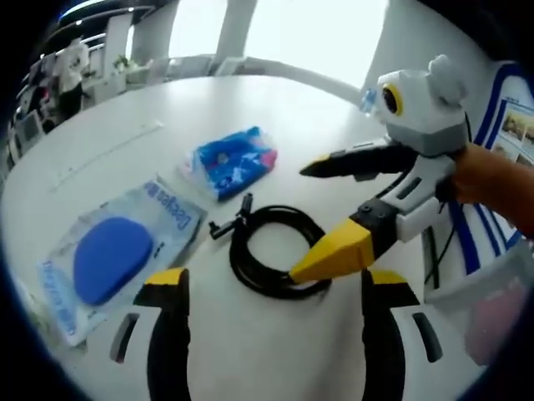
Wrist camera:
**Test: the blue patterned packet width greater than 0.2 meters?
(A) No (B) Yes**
A

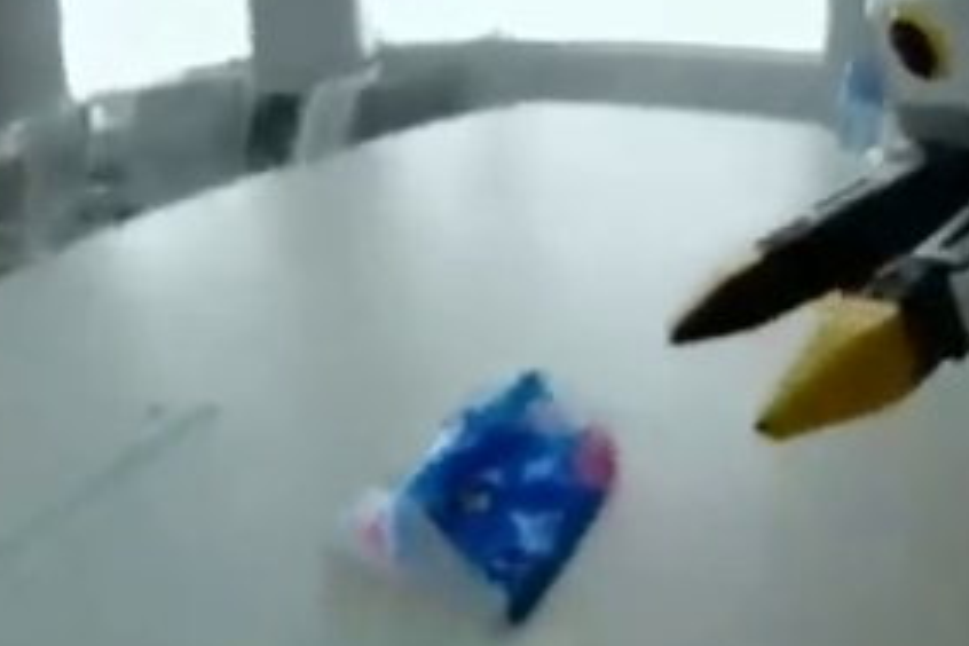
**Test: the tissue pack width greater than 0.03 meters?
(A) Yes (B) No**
A

